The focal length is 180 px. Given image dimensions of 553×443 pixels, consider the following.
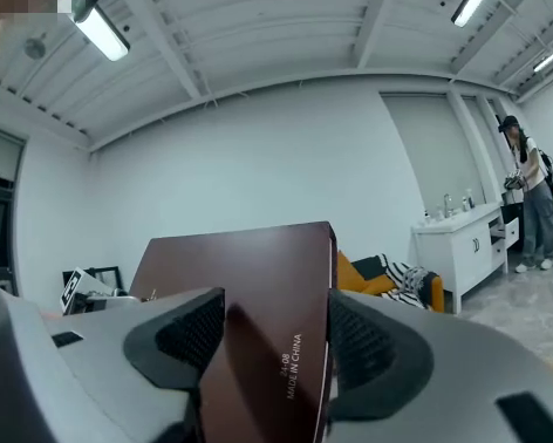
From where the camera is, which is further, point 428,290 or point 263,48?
point 263,48

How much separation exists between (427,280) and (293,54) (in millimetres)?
2474

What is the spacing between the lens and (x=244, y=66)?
1.534 meters

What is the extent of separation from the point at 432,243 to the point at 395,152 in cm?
104.9

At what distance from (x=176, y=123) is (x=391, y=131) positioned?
265.4 centimetres

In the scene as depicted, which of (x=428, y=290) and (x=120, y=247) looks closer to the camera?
(x=428, y=290)

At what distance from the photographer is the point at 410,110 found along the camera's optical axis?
1.877 meters

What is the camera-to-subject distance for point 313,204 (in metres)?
1.710

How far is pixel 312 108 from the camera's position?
1767 millimetres

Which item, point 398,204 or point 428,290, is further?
point 398,204

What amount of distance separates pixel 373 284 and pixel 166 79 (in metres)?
2.978

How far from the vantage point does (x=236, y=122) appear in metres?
1.805

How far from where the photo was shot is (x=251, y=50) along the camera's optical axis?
4.431 ft

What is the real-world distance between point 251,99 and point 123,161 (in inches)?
75.67

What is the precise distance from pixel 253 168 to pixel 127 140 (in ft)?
6.488

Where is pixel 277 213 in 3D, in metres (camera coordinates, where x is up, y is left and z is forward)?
(0.073, -0.006, 1.725)

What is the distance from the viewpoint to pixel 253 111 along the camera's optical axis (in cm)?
180.0

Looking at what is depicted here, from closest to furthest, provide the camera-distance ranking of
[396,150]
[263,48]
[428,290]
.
[428,290] < [263,48] < [396,150]

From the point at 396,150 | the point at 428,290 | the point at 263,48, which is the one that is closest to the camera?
the point at 428,290

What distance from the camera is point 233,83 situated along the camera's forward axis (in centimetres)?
161.5

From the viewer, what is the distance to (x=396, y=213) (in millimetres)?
1660

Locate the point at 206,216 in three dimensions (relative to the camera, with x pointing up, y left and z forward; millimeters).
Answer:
(47, 723, 1764)

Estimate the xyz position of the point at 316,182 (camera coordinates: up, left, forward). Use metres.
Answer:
(0.391, -0.408, 1.720)
